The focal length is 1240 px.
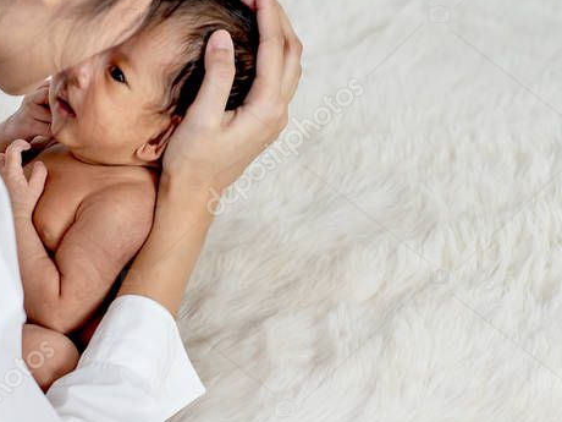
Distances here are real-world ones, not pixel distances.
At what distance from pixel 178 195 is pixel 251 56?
0.49 feet

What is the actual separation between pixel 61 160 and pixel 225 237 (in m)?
0.17

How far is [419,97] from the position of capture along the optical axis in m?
1.32

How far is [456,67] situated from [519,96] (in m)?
0.08

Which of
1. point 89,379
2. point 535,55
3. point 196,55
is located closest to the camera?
point 89,379

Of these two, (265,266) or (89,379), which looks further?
(265,266)

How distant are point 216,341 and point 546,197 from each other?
1.15 feet

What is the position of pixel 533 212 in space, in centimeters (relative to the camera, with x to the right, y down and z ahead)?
(23, 0, 117)

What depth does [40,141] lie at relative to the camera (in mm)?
1220

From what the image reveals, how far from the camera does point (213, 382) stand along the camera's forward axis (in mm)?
1026

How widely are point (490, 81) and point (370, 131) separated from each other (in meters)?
0.16

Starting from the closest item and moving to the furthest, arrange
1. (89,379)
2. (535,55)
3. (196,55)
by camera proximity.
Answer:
(89,379)
(196,55)
(535,55)

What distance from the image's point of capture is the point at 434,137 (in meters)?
1.26

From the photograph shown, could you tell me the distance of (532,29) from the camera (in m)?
1.44

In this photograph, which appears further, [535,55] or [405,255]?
[535,55]

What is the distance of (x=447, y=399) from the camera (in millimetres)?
1005

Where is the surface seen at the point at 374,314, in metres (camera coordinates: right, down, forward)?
(0.08, 0.09, 1.07)

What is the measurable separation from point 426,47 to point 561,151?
0.23 meters

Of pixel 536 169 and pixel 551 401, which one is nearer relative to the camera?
pixel 551 401

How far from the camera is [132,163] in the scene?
45.3 inches

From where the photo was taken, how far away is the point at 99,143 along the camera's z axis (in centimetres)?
113

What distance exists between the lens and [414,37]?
141 cm

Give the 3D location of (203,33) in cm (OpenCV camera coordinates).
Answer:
(-7, -16, 110)
